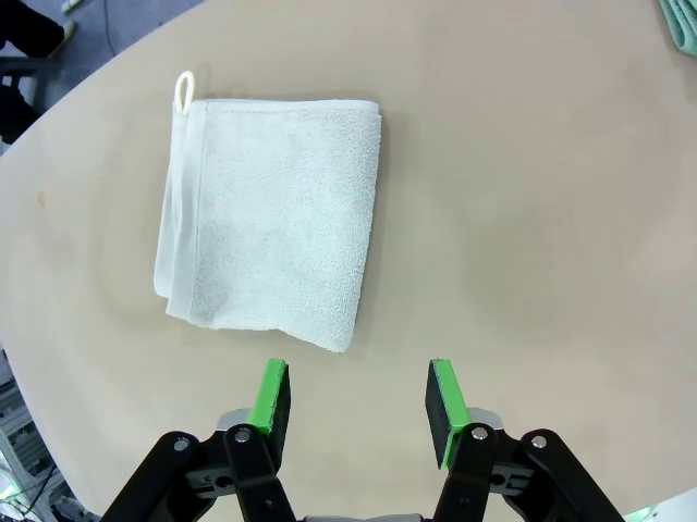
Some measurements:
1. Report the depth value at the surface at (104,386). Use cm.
About 41.3 centimeters.
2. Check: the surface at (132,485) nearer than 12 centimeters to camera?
yes
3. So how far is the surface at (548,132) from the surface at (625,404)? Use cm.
They're about 23.8 centimeters apart.
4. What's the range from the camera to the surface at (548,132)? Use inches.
Looks like 9.7 inches.
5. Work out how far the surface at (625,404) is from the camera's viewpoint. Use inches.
10.7 inches.
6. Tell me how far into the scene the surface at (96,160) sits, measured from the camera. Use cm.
It's roughly 34.4 centimeters from the lens.
